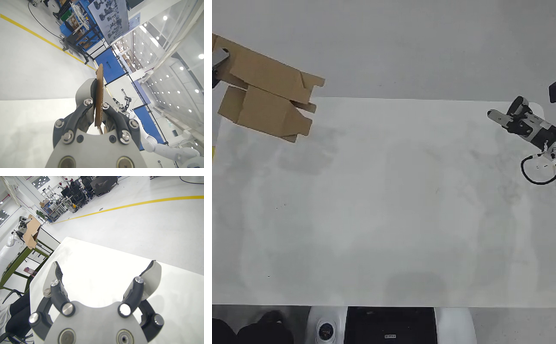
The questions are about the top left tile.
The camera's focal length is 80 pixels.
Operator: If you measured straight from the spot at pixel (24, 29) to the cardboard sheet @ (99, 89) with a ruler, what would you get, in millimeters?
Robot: 1908
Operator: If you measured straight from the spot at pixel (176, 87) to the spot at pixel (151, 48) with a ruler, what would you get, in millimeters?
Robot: 2856
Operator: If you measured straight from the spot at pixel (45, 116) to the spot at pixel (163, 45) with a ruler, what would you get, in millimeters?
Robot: 5925
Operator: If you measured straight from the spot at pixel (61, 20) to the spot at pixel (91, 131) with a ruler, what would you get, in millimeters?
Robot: 4000
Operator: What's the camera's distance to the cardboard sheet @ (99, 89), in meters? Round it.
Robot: 0.11
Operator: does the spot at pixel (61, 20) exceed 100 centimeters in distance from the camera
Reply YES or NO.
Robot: YES
